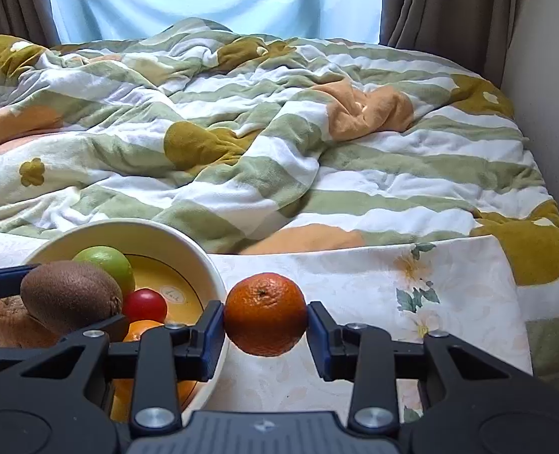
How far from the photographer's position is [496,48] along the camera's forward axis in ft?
3.145

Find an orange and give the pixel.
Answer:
(265, 322)

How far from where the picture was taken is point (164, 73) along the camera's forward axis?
0.864 metres

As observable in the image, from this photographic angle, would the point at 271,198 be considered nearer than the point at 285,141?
Yes

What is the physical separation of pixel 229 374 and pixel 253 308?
0.136 metres

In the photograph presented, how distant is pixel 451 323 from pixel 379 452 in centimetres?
24.0

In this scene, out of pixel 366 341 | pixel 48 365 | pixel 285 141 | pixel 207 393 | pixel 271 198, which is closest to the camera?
pixel 48 365

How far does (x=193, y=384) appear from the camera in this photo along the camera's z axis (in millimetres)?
201

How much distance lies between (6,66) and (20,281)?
0.965 m

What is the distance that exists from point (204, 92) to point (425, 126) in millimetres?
523

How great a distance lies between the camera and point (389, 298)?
0.908ft

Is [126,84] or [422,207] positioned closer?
[422,207]

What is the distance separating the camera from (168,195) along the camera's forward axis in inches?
24.20

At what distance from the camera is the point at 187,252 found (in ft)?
0.884

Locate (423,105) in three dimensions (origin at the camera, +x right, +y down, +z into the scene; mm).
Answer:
(324, -269, 760)

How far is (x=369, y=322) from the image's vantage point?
0.848 ft

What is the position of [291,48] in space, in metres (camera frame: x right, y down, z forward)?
(0.037, -0.489, 0.947)

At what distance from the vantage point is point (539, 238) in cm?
41.3
